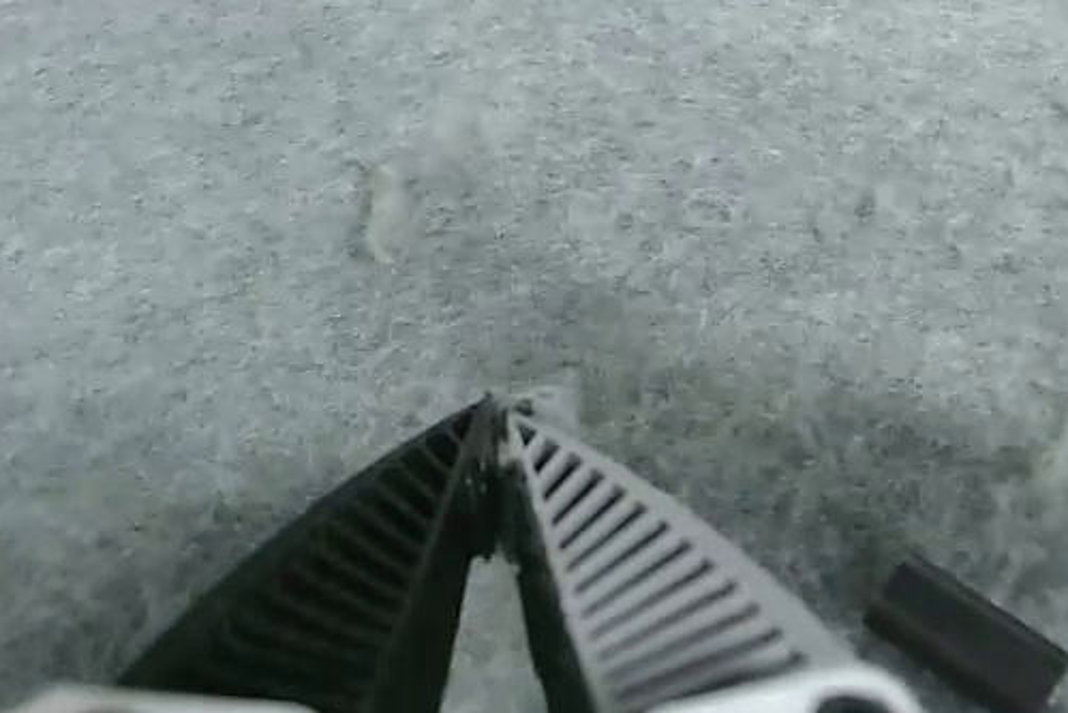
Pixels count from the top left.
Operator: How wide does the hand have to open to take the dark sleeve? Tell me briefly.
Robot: Approximately 1.7 centimeters.
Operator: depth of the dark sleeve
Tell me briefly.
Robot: 18.0 centimeters, roughly.
